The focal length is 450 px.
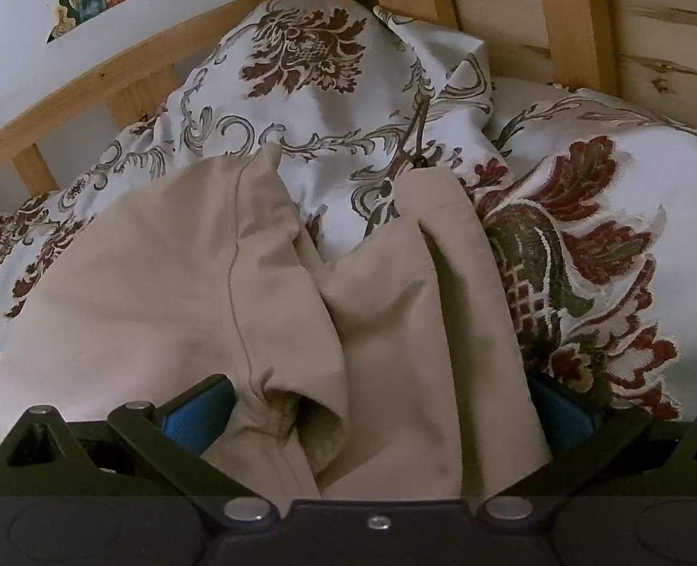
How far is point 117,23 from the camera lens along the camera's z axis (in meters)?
0.574

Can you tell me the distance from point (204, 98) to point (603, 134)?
0.445 metres

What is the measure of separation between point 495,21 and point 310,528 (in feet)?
1.354

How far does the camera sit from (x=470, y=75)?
0.287 metres

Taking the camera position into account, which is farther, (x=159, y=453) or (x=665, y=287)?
(x=665, y=287)

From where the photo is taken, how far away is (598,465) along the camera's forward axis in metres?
0.062

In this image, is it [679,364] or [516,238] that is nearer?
[679,364]

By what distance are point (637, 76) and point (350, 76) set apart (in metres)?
0.274

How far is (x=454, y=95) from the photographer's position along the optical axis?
0.891ft

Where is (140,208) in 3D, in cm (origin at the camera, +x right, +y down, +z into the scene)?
(-12.9, -4.5, 25.4)

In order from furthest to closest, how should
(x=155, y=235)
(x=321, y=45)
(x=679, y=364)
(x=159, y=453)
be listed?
(x=321, y=45) > (x=155, y=235) > (x=679, y=364) > (x=159, y=453)

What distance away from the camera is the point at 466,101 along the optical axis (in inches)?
10.36

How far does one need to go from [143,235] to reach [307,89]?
9.42 inches

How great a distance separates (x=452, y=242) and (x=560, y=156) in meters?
0.051

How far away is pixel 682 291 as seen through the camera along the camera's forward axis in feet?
0.334

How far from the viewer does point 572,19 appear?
0.781 feet

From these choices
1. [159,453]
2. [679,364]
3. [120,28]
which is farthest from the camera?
[120,28]

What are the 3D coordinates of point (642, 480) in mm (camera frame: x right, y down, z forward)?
(47, 33, 56)

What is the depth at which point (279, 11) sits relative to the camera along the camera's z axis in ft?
1.578

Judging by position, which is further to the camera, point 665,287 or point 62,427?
point 665,287

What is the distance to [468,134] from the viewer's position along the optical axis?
0.660ft

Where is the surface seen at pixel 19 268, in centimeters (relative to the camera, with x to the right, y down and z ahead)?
(-42.6, -1.5, 46.4)

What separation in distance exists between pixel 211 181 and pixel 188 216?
27mm
